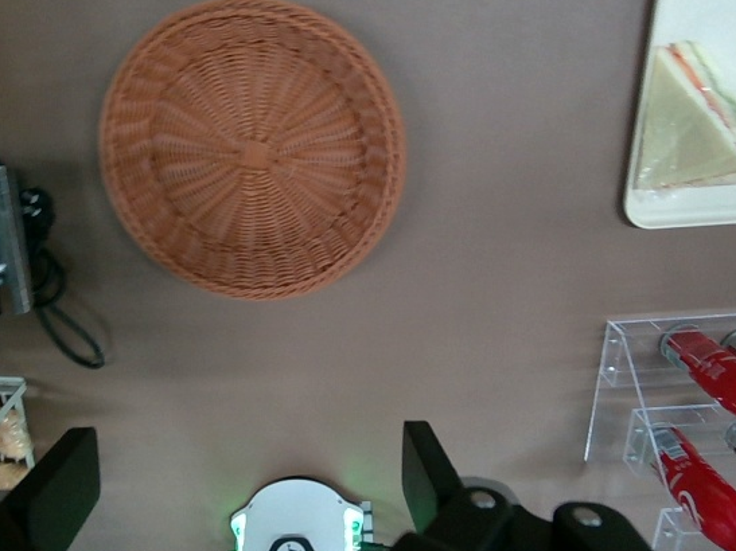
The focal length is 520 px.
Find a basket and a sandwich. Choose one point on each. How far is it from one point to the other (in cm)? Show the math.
Basket: at (253, 131), depth ≈ 52.8 cm
Sandwich: at (694, 133), depth ≈ 54.7 cm
Gap in the image plane ≈ 46.3 cm
Depth gap = 54.7 - 52.8 = 1.9 cm
Straight-line distance = √(gap in the image plane² + depth gap²) = √(46.3² + 1.9²) = 46.3 cm
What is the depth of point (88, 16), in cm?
50.1
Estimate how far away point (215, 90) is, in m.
0.517
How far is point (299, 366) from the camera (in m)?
0.657
